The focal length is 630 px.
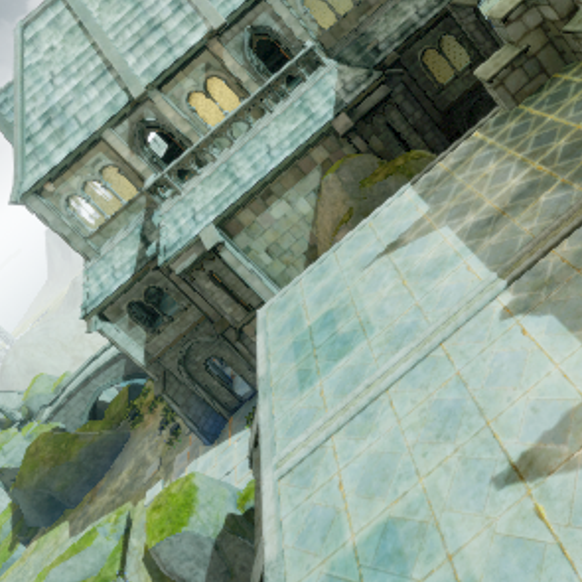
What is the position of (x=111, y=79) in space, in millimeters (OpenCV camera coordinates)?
(-7829, -9312, 27201)

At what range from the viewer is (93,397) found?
56.1 metres

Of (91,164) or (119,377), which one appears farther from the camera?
(119,377)

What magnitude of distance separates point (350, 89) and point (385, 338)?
650 inches

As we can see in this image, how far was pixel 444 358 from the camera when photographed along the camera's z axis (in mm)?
8552

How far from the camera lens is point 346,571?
7435mm

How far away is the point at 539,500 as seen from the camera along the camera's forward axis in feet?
20.2

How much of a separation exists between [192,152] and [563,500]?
22.0 m

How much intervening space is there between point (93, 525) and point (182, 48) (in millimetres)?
24769

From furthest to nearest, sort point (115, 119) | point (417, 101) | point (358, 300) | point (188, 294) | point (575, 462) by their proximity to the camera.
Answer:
1. point (188, 294)
2. point (115, 119)
3. point (417, 101)
4. point (358, 300)
5. point (575, 462)

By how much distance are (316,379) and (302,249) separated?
1647cm

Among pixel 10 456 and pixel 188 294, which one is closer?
pixel 188 294

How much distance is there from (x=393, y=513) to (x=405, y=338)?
109 inches

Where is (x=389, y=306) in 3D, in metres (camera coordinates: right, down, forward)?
(1.63, 0.20, 10.48)

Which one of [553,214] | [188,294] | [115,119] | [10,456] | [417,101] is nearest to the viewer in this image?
[553,214]

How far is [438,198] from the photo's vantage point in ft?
39.0

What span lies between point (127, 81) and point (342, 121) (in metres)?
9.66

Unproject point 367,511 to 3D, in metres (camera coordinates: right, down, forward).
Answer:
(0.91, 2.42, 7.77)

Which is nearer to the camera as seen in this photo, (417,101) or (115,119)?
(417,101)

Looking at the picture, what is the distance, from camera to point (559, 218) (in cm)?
862

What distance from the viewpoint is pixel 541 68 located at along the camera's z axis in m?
11.9

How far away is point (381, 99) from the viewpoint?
79.0 ft

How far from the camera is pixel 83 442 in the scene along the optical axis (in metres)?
40.8
